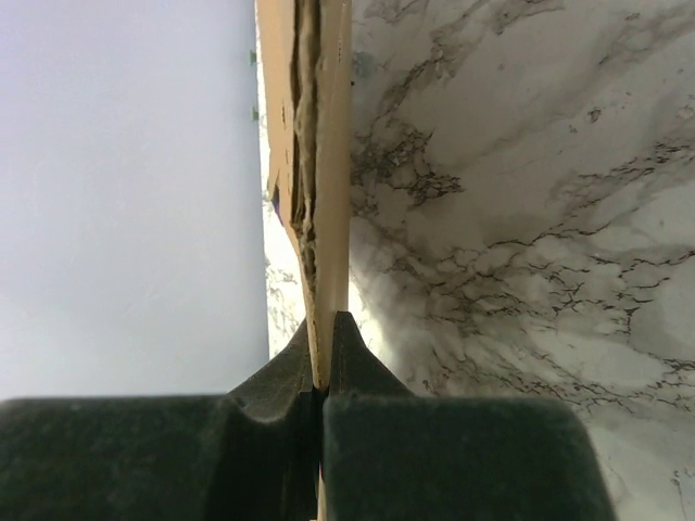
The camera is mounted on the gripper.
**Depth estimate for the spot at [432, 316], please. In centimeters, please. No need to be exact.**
It's 35 cm away.

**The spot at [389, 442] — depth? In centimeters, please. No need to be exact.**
I'd say 3 cm.

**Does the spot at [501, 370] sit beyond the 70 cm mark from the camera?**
no

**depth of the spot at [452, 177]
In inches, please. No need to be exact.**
The camera is 12 in from the spot at [452, 177].

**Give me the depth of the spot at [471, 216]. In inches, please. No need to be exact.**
Roughly 12 in from the viewpoint.

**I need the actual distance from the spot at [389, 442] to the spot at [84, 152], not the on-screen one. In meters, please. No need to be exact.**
About 0.84 m apart.

